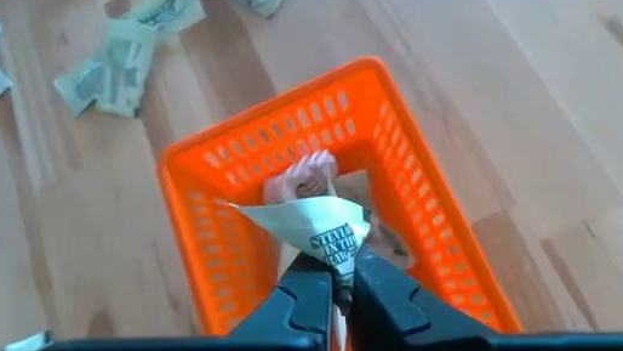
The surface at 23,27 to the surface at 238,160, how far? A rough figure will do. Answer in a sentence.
I'd say 23 centimetres.
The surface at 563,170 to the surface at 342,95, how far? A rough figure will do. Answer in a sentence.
I'd say 12 centimetres.
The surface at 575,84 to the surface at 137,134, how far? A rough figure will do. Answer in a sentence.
I'd say 26 centimetres.
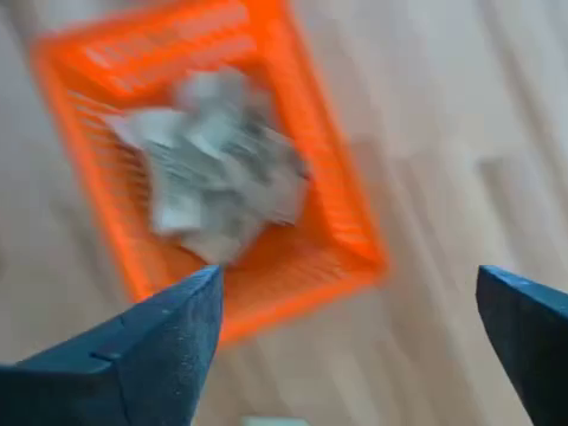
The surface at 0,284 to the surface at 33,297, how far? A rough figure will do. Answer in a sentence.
I'd say 2 centimetres.
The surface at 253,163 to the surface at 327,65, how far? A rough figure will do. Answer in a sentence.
I'd say 8 centimetres.
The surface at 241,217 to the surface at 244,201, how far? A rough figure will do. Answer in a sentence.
I'd say 1 centimetre.
